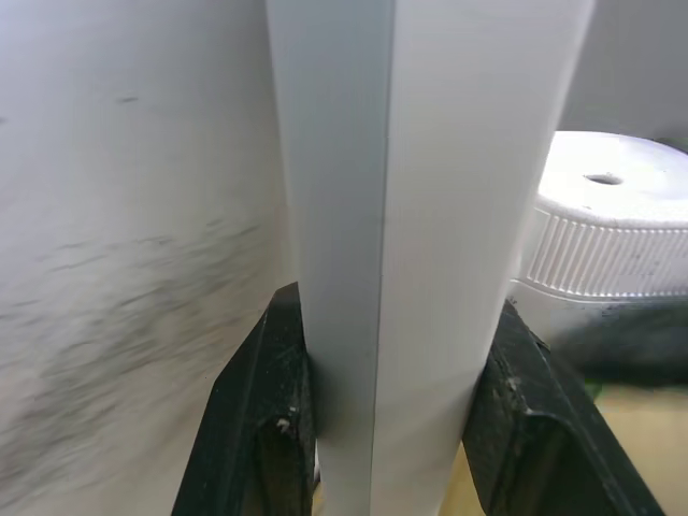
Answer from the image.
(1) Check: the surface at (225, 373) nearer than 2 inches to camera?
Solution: nope
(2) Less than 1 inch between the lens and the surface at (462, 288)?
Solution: nope
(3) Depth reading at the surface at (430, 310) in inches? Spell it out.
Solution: two inches
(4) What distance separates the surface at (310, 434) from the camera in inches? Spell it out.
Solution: three inches
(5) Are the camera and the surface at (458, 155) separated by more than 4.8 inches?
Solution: nope
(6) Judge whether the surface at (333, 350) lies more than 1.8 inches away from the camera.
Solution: yep
